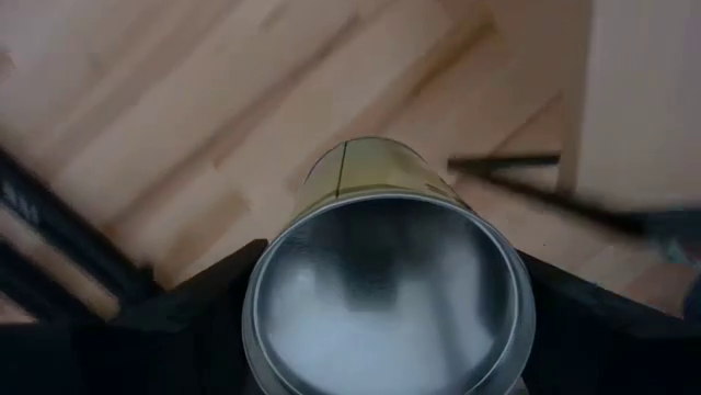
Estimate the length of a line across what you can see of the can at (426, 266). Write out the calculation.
Actual span ≈ 6.5 cm
Edges: (255, 266), (525, 266)
Span in pixels = 525 - 255 = 270 px
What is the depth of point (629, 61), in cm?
11.9
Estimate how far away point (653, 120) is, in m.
0.124
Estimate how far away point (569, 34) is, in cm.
26.3
